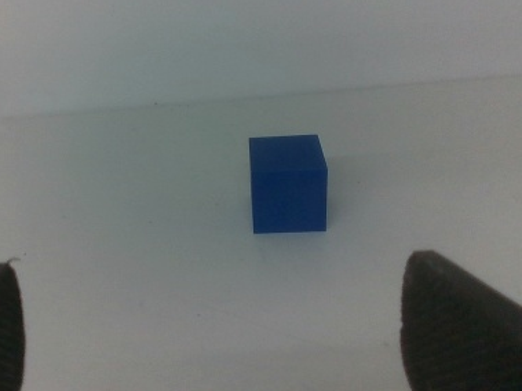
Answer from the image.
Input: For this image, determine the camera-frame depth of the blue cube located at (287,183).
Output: approximately 40.5 cm
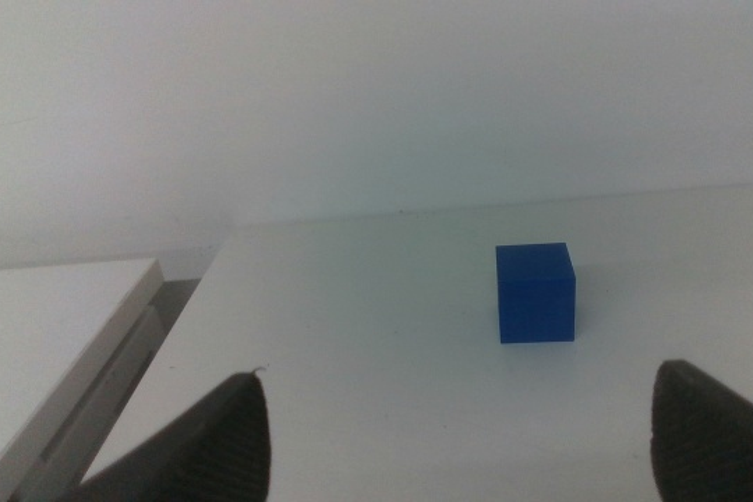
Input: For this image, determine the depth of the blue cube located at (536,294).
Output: approximately 40.6 cm
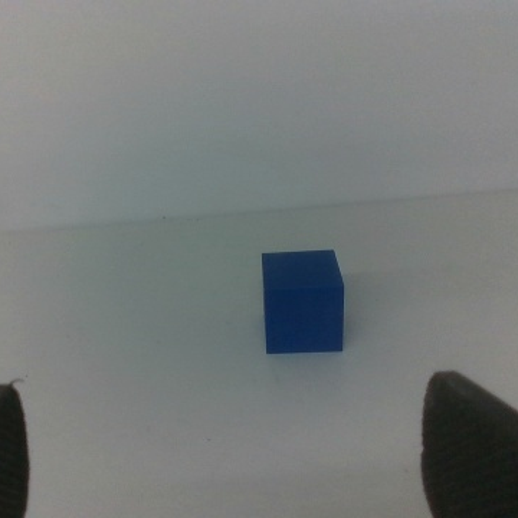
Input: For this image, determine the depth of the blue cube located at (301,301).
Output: approximately 40.4 cm
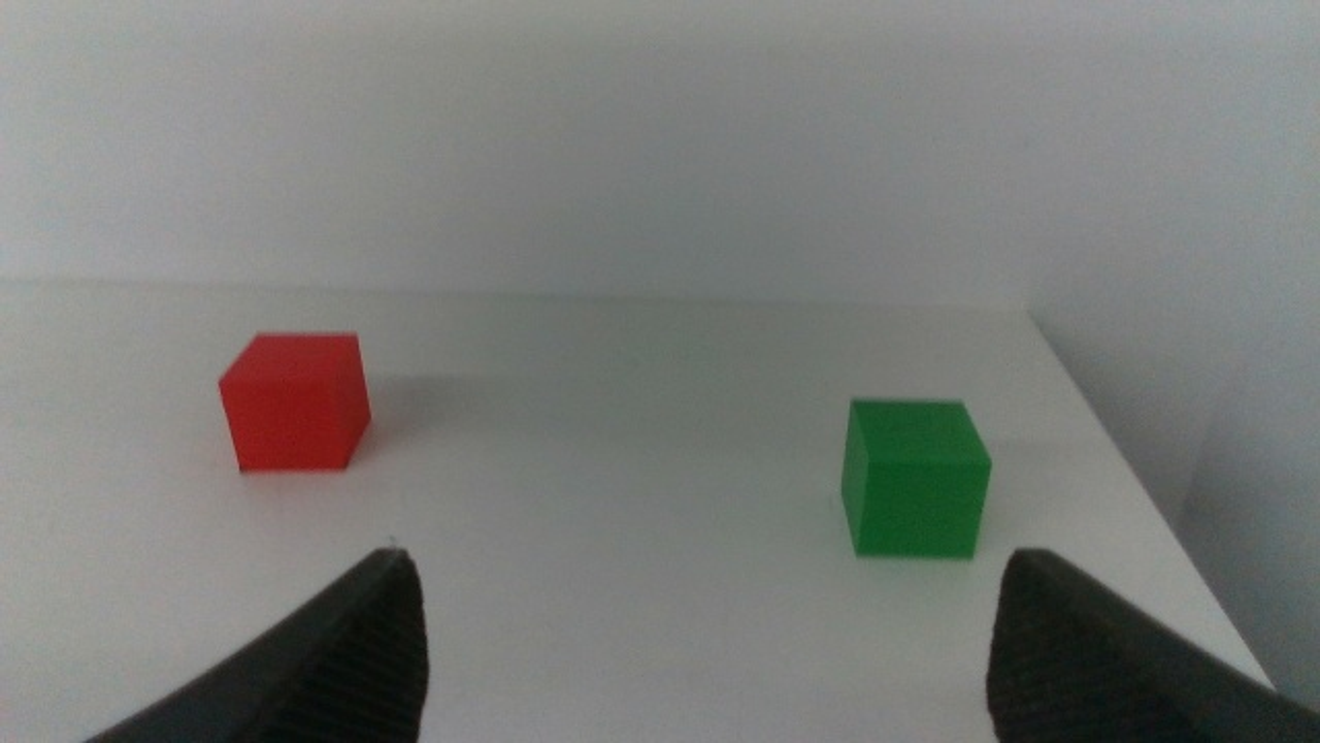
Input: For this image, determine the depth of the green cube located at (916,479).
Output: approximately 37.5 cm
